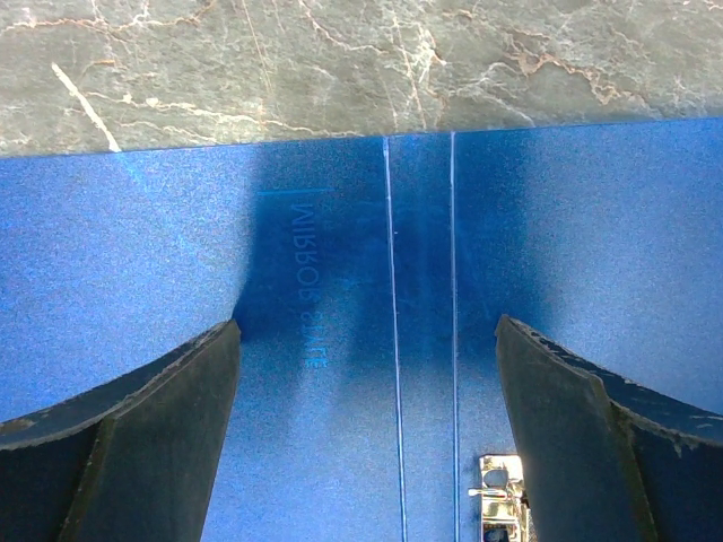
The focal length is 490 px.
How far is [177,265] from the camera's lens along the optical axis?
0.474 feet

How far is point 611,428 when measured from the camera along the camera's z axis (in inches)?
3.04

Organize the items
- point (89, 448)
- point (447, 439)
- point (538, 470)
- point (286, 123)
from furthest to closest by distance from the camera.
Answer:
point (447, 439) > point (286, 123) > point (538, 470) > point (89, 448)

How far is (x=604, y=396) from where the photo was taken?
86 millimetres

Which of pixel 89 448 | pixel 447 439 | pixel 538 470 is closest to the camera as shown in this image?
pixel 89 448

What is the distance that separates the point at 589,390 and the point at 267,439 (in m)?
0.105

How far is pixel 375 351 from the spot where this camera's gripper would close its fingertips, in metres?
0.006

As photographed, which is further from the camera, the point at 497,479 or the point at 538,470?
the point at 497,479

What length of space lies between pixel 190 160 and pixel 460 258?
8.1cm

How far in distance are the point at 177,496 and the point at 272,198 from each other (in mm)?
78

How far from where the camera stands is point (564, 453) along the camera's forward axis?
0.097m

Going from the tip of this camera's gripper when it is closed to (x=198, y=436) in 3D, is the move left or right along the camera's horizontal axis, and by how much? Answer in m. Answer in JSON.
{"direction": "left", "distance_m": 0.040}

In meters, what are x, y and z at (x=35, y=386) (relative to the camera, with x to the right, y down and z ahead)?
(-0.102, 0.036, 0.155)

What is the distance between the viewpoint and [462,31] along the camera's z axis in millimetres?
127

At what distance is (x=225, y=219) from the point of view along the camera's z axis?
0.462 feet

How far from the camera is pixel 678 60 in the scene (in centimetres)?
12.7

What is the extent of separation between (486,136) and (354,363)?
7.7 centimetres

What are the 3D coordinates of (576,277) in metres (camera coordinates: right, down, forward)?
(0.063, 0.002, 0.142)

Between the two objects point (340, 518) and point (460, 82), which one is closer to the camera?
point (460, 82)

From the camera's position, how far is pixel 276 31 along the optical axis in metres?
0.128

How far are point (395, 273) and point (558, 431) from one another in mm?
63

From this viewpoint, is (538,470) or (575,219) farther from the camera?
(575,219)

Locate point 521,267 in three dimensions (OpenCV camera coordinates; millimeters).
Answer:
(47, -1, 142)

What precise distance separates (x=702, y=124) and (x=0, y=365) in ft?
0.716

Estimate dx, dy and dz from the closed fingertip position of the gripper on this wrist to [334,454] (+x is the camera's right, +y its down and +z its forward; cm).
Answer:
(-1.0, 4.1, 0.9)

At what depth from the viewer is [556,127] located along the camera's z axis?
0.132 metres

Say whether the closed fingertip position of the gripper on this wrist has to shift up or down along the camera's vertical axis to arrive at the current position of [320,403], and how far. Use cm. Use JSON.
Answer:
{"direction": "down", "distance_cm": 2.3}
